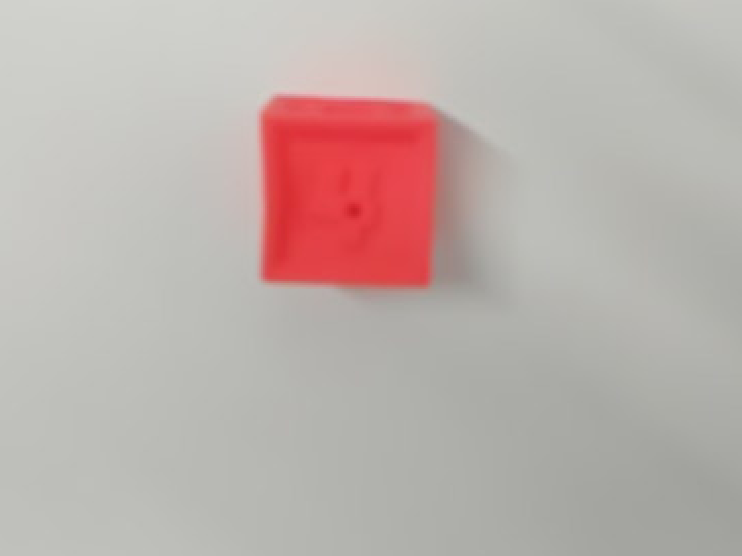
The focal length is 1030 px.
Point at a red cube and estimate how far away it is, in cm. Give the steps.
Pixel: (347, 161)
Endpoints: (343, 284), (351, 101)
Size in the image = sqrt((351 - 343)^2 + (284 - 101)^2) = 183 px
Physical size: about 5.8 cm
Distance = focal length * physical size / size in the image = 1030 * 5.8 / 183 = 32.6 cm
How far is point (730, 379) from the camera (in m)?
0.382
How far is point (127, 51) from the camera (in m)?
0.347
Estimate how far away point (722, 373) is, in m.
0.382
